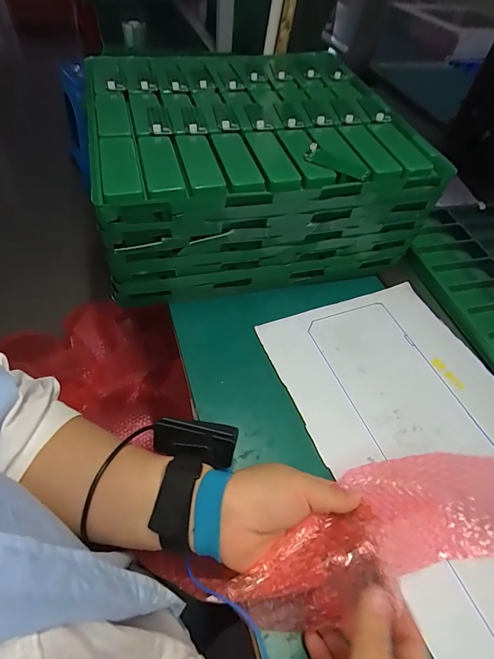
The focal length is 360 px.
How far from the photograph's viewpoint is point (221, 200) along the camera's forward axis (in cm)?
35.4

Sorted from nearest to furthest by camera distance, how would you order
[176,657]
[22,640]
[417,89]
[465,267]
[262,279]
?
[22,640], [176,657], [262,279], [465,267], [417,89]

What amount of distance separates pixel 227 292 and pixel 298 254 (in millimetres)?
102

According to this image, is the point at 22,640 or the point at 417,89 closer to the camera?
the point at 22,640

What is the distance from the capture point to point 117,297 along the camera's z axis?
0.435 meters

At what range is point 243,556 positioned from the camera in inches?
10.06

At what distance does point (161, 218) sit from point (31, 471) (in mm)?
247

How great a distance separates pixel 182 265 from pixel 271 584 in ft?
1.023

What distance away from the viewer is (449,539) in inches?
12.45

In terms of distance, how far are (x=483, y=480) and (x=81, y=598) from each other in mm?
306

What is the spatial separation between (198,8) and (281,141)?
1.839 m

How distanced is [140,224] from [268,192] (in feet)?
0.431

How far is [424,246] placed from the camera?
1.816 feet

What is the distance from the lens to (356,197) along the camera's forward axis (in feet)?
1.308

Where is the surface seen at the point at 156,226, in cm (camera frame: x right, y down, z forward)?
(-9.0, -10.2, 35.9)

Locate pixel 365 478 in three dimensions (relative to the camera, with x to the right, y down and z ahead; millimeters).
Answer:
(103, 129, 313)

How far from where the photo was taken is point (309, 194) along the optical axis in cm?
37.8

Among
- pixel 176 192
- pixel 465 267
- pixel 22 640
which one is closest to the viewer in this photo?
pixel 22 640

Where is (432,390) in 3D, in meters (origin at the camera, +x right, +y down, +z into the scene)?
(0.208, 0.069, 0.405)

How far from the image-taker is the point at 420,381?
0.412 meters

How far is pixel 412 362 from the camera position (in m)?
0.430

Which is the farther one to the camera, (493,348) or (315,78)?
(315,78)

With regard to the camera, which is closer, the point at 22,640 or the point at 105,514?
the point at 22,640
